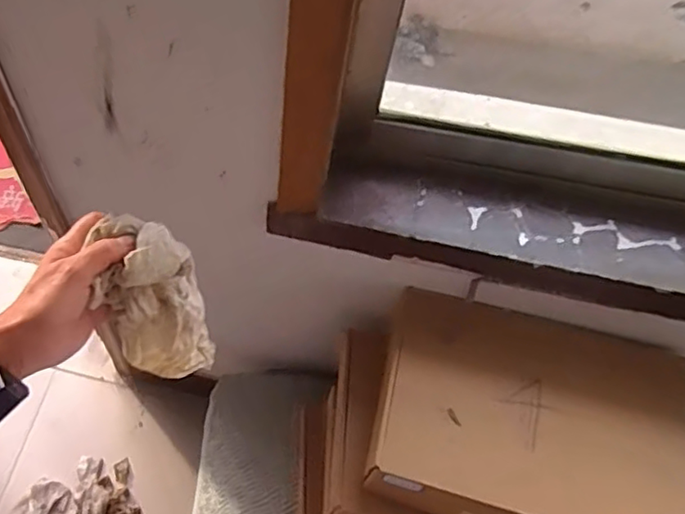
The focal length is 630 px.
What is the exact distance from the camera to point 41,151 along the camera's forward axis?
740 millimetres

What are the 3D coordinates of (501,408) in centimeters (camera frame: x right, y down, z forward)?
(18.6, 18.7, 82.7)

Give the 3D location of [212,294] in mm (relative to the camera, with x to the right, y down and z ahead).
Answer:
(-226, 64, 1052)

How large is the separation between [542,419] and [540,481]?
0.244 feet

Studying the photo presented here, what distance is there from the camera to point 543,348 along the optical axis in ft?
2.826

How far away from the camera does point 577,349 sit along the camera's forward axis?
0.864 m

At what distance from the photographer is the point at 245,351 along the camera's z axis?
1.199 metres

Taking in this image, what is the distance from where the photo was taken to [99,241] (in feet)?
1.544

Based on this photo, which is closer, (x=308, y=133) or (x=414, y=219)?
(x=308, y=133)

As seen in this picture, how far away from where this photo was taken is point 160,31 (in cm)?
56.9

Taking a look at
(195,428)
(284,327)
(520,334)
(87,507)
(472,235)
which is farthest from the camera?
(195,428)

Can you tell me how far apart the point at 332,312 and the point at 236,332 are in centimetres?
24.3

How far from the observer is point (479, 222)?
790 millimetres

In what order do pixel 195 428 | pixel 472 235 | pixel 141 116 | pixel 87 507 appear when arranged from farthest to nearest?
pixel 195 428, pixel 87 507, pixel 472 235, pixel 141 116

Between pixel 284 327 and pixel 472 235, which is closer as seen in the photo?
pixel 472 235

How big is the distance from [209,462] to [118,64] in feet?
2.586

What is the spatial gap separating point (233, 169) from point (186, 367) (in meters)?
0.285

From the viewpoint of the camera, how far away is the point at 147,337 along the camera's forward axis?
53.2 cm

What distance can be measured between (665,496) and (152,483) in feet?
3.277

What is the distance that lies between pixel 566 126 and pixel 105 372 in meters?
1.119

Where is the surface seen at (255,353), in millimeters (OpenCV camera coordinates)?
(-172, 187, 1199)

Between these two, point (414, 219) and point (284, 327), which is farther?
point (284, 327)

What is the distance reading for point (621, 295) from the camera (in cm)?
78.5
